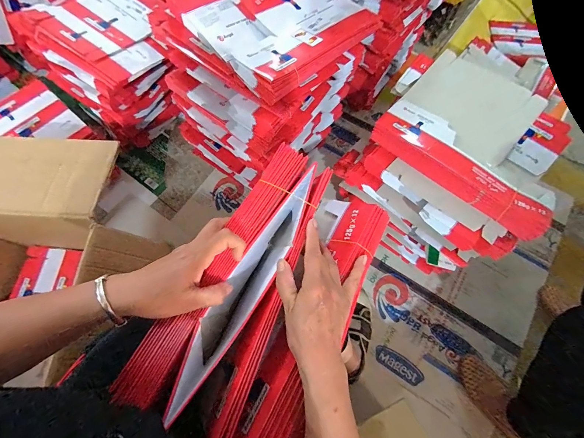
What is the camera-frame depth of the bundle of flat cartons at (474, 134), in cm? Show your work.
Opposite edges: (382, 115), (550, 226)
Real size across the view ≈ 41.8 cm
Apparent size = sqrt((550 - 382)^2 + (226 - 115)^2) = 201 px
Focal length ≈ 280 px
Depth = focal length * real size / apparent size = 280 * 41.8 / 201 = 58.2 cm
